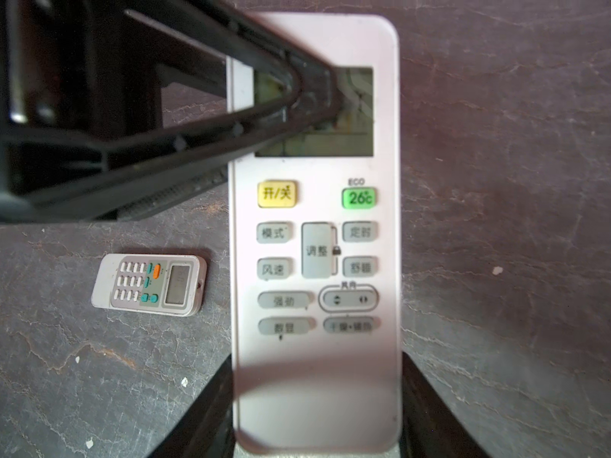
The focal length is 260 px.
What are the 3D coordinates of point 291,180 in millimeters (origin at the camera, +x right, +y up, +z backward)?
(-4, 14, -81)

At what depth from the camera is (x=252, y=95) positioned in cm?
8.0

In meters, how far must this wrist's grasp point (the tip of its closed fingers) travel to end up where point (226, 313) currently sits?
0.18

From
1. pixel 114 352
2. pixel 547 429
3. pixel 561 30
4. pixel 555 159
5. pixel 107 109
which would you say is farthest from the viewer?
pixel 114 352

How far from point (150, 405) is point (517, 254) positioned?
0.35 meters

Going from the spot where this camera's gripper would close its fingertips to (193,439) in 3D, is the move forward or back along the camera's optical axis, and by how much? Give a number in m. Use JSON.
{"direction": "back", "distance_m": 0.034}

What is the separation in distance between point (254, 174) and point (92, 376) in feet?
1.09

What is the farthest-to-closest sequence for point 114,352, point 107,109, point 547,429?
point 114,352
point 547,429
point 107,109

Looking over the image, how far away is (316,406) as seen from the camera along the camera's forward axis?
8.1 cm

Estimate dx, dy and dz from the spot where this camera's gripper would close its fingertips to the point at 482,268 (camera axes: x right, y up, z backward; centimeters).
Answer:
(13.7, 1.9, -10.3)

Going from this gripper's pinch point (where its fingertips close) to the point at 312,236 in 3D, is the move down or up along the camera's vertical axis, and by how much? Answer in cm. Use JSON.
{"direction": "up", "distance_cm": 4.6}

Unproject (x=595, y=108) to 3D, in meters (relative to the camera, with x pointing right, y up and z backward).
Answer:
(0.237, 0.092, -0.201)

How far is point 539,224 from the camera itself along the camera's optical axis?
0.636 feet

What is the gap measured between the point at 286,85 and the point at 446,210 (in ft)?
0.62

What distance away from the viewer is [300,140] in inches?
3.19

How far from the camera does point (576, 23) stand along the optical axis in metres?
0.22

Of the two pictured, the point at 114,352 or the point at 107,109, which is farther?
the point at 114,352

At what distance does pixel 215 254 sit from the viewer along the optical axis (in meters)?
0.28

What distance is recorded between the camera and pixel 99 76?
61mm

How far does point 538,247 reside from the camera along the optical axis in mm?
190

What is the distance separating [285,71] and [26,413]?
0.44 m

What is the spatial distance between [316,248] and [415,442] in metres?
0.06

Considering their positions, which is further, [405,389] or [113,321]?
[113,321]

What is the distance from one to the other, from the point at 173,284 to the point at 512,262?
0.984 feet

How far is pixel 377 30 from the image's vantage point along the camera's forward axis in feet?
0.27

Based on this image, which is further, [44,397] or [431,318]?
[44,397]

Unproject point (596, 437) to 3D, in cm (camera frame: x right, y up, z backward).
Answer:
(18.1, -12.1, -15.7)
